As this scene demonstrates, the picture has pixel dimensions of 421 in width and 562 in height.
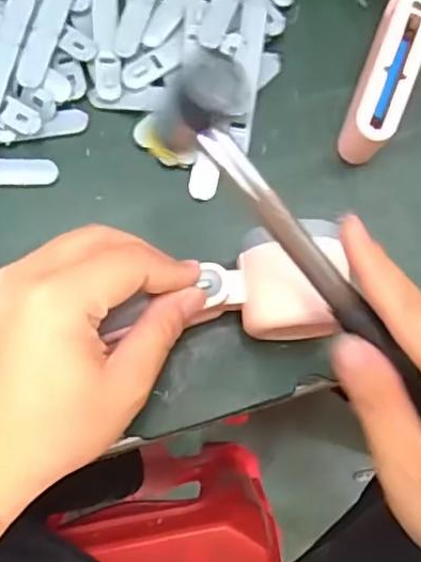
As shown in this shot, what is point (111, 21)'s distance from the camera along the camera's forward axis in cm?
39.6

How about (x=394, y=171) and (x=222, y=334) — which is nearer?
(x=222, y=334)

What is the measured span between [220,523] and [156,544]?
0.07 meters

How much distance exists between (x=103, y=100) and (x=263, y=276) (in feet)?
0.48

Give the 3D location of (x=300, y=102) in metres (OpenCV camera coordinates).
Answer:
(0.055, -0.103, 0.404)

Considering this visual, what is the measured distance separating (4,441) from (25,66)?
0.23 m

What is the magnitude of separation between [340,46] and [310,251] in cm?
19.0

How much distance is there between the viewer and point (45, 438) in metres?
0.26

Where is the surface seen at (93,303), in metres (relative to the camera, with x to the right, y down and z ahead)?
(-0.049, 0.011, 0.263)

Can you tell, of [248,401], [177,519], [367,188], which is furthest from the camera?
[177,519]

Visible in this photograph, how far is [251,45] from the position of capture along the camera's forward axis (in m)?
0.40

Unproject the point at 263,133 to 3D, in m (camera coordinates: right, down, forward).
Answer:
(0.032, -0.084, 0.395)

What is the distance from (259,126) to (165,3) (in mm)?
87

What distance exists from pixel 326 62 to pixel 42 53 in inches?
6.63

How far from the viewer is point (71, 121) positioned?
1.256 ft

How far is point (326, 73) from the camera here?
410 mm

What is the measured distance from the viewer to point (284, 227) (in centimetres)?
27.3

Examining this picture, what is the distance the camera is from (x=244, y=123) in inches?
15.42

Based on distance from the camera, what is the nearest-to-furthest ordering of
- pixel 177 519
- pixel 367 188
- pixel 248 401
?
1. pixel 248 401
2. pixel 367 188
3. pixel 177 519

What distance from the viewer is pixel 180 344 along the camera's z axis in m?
0.36

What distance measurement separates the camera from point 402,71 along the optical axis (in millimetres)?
371

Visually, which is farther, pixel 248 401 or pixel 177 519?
pixel 177 519
